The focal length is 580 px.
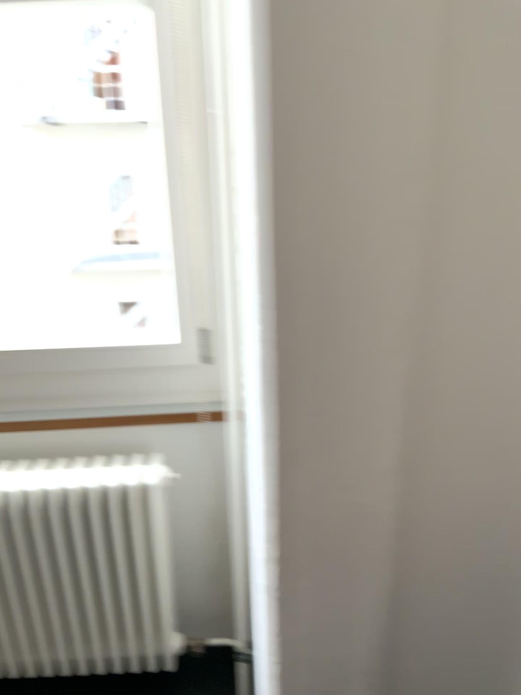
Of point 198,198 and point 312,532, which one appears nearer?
point 312,532

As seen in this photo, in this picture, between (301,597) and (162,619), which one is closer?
(301,597)

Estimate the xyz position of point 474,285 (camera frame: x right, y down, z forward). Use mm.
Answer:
(312, -79, 846)

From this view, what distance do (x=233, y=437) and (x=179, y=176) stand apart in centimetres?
59

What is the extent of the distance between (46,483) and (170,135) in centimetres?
84

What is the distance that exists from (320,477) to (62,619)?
0.98 m

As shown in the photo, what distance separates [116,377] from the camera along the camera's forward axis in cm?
145

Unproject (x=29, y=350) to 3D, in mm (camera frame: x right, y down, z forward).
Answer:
(-557, 25, 1417)

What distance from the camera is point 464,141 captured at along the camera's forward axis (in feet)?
2.55

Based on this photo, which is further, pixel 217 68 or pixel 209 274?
pixel 209 274

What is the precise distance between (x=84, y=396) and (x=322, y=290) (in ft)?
2.82

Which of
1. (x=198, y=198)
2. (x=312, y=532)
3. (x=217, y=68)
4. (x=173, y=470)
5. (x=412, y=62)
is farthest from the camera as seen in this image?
(x=173, y=470)

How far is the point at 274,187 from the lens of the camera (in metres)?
0.76

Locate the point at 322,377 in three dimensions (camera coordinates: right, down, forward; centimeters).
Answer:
(9, 6, 86)

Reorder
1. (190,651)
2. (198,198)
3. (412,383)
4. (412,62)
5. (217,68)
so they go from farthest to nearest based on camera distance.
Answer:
(190,651), (198,198), (217,68), (412,383), (412,62)

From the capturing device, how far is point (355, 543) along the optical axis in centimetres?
96

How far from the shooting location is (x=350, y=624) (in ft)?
3.37

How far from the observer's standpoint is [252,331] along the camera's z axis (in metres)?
1.09

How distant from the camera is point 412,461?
36.9 inches

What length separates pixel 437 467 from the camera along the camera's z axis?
3.12ft

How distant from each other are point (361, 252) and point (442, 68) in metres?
0.25

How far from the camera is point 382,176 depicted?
76 centimetres

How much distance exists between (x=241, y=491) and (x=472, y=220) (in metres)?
0.92
